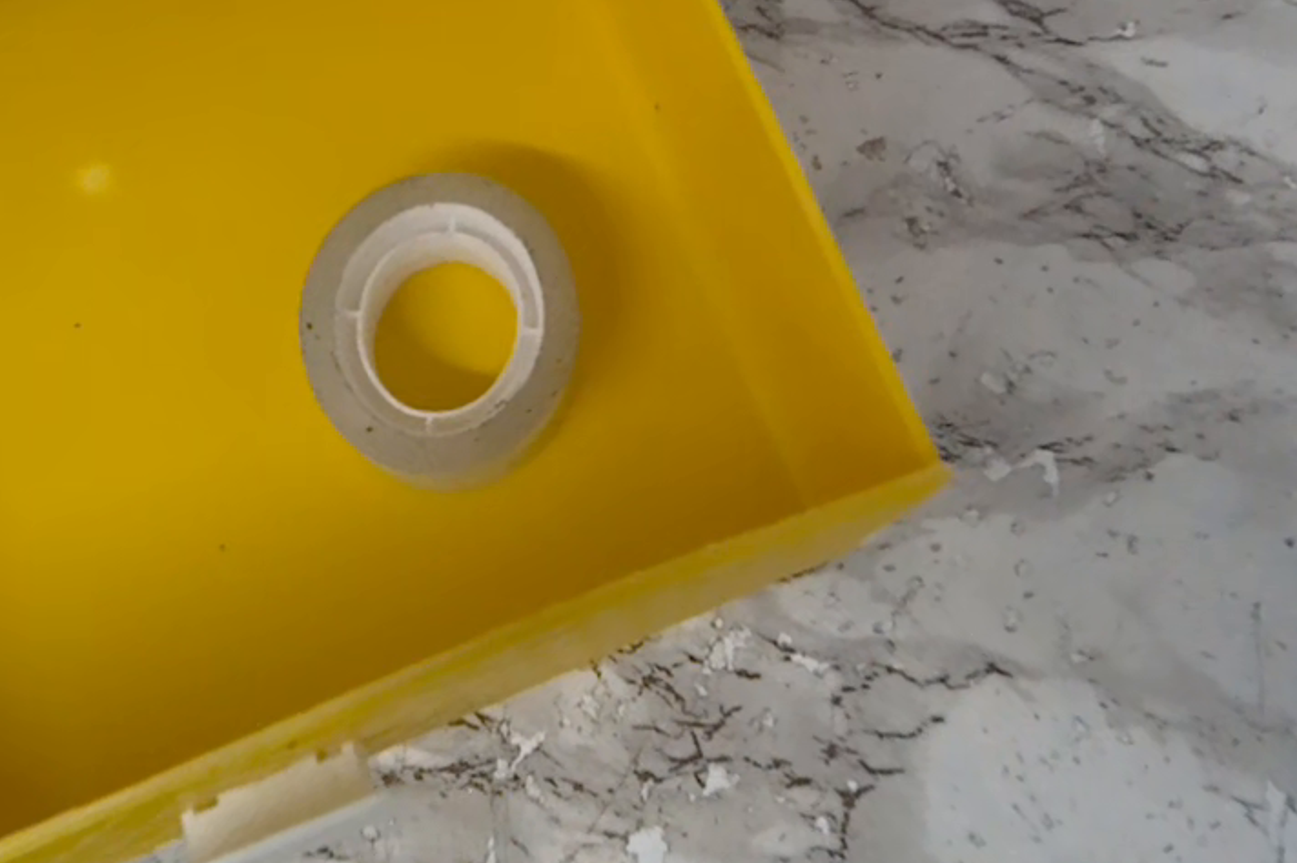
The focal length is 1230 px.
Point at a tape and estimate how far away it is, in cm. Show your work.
Location: (456, 221)
Opposite edges: (339, 429), (547, 222)
Span in pixels = √((547 - 339)² + (429 - 222)²) = 293 px
True span ≈ 4.5 cm
Depth = focal length · true span / span in pixels = 1230 · 4.5 / 293 = 18.9 cm
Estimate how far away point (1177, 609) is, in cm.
25.8
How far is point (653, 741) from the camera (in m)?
0.26
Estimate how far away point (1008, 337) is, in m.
0.28
